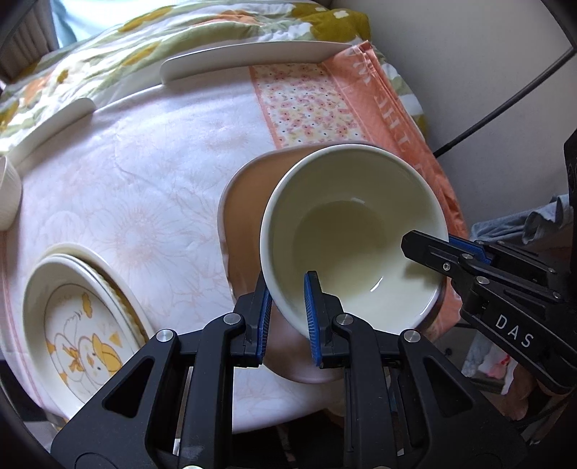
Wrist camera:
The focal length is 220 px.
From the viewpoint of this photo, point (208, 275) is 17.0 cm away.
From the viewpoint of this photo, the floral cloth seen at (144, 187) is 17.9 cm away.
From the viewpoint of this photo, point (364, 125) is 24.3 cm away.
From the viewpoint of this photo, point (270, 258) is 10.4 cm away.
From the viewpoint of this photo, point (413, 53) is 54.6 cm away.
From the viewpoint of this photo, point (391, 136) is 21.3 cm away.
